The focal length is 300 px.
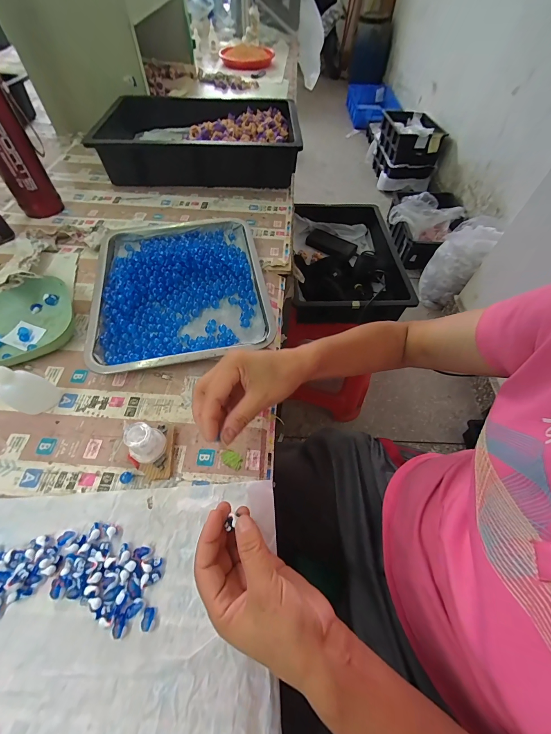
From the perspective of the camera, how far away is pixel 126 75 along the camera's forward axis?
2.465 ft

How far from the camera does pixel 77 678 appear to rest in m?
0.252

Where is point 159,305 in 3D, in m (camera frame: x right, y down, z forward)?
(-0.179, -0.095, 0.463)

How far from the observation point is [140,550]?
0.297 meters

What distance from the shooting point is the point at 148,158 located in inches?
24.74

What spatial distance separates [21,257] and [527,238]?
141.1 centimetres

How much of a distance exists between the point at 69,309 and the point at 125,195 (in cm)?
35.0

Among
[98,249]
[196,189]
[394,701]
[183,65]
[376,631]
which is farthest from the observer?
[183,65]

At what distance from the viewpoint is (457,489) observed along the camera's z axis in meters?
0.343

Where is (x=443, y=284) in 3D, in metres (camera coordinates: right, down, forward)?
(0.776, -0.380, 1.376)

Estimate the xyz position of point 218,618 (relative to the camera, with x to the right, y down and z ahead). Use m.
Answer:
(-0.044, 0.196, 0.232)

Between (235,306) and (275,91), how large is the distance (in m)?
1.146

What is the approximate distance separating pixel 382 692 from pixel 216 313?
0.441 m

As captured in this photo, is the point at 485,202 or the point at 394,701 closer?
the point at 394,701

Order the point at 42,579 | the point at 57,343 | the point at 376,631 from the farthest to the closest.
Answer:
the point at 57,343 > the point at 376,631 > the point at 42,579

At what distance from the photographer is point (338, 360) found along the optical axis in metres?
0.365

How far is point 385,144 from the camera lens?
1.906 m

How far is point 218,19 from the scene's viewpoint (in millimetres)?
1591

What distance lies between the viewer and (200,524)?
315 mm

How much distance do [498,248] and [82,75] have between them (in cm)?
138.4

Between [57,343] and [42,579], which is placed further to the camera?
[57,343]

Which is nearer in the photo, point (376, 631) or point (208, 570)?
point (208, 570)

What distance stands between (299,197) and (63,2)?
1.737 metres
